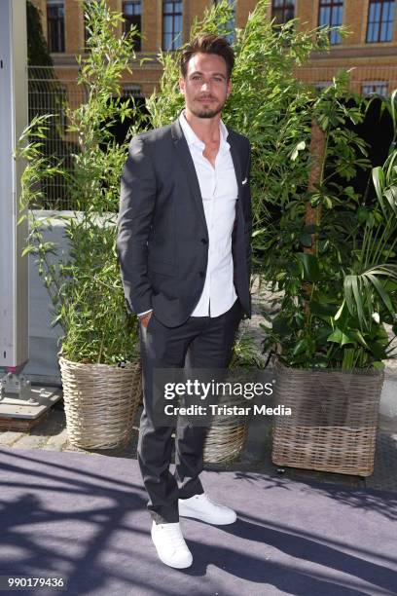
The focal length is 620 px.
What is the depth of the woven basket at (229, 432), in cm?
287.1
